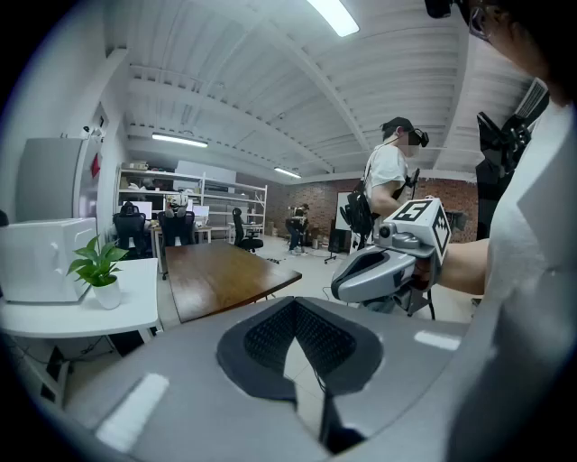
What is the distance between the camera and the spot at pixel (216,129) (inches)? ~98.3 in
Could you estimate how far the spot at pixel (333,206) is from the camera (inches)? ~181.4 in
Distance from camera: which is greater, the spot at pixel (201,267) or the spot at pixel (242,163)? the spot at pixel (242,163)
Distance between the spot at pixel (242,163) and the spot at pixel (201,267) please
Use inches. ~173.9 in
